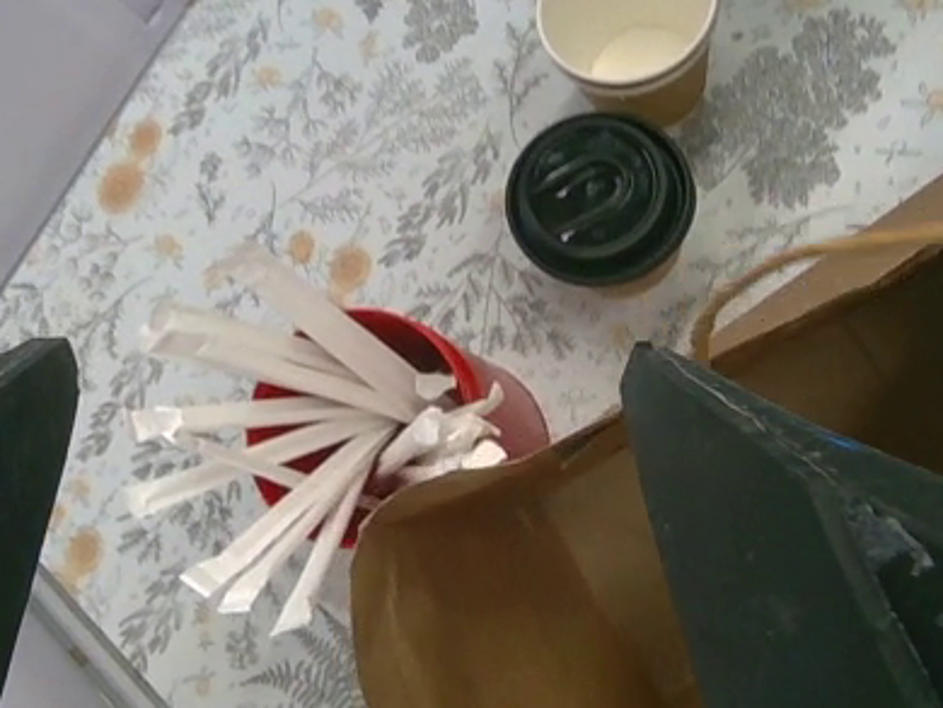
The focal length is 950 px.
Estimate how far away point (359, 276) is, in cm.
60.3
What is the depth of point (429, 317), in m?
0.577
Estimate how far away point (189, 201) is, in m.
0.672
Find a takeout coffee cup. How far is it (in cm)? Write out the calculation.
Pixel: (627, 3)
Edges: (537, 5), (712, 30)
Apparent span = sqrt((712 - 537)^2 + (30 - 5)^2) = 177 px
Physical span ≈ 8.6 cm
Distance from the camera = focal length * physical span / apparent span = 950 * 8.6 / 177 = 46.2 cm
